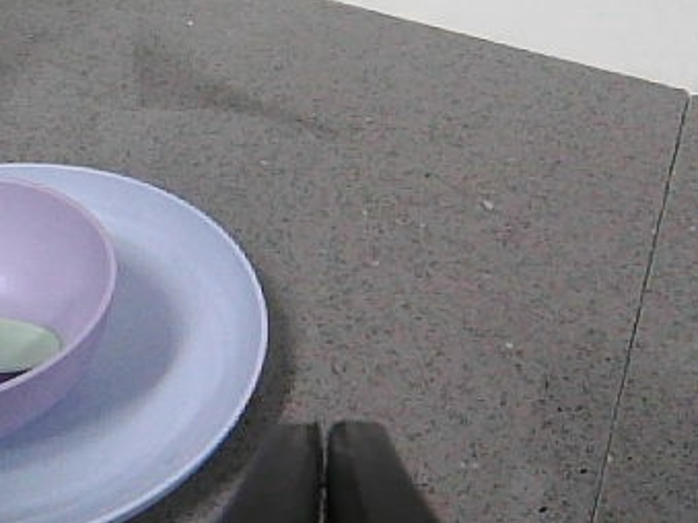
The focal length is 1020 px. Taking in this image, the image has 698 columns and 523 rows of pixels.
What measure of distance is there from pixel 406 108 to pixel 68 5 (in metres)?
0.25

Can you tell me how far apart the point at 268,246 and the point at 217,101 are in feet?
0.46

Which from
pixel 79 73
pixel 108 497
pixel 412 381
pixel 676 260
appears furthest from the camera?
pixel 79 73

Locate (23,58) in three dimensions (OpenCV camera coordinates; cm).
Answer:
(-20.4, -12.8, 63.7)

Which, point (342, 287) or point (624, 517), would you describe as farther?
point (342, 287)

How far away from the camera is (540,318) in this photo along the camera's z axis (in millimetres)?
502

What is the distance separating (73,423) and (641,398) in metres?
0.25

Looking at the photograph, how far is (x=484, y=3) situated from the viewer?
70.4 cm

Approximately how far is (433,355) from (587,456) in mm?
82

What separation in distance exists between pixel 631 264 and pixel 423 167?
0.422 feet

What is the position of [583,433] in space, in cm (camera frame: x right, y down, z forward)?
(10.2, 7.5, 44.8)

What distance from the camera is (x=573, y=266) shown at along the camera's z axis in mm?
536

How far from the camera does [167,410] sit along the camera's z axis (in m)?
0.42

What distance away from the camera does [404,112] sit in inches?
24.97

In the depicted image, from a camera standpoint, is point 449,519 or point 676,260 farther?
point 676,260

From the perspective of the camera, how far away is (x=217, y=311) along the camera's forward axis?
1.515 feet

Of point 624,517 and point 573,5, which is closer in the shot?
point 624,517

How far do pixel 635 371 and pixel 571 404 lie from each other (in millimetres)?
41

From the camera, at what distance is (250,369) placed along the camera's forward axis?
0.42 meters

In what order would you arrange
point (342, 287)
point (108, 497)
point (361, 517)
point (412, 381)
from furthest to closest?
point (342, 287) → point (412, 381) → point (108, 497) → point (361, 517)

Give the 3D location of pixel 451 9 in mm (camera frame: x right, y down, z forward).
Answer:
(72, -178, 716)

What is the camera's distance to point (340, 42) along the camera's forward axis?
0.69m

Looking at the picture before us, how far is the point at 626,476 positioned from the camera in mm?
432
